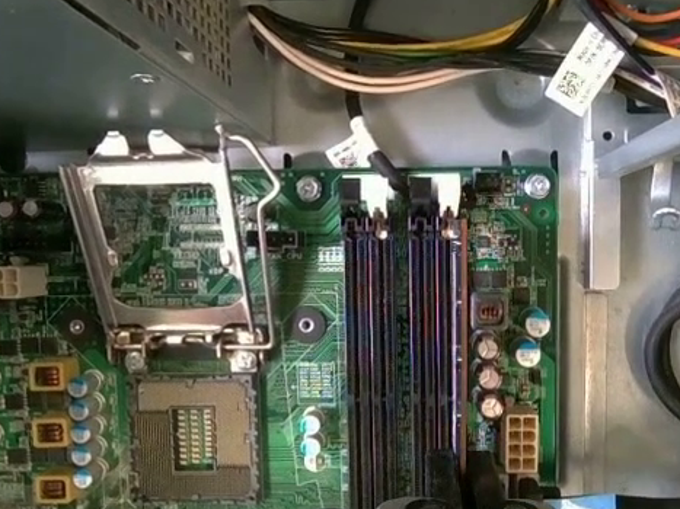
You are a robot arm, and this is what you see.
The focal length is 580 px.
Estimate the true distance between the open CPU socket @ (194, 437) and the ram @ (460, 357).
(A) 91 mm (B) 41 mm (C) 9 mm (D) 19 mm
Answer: (A)
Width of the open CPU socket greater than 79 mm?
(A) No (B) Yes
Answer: (A)
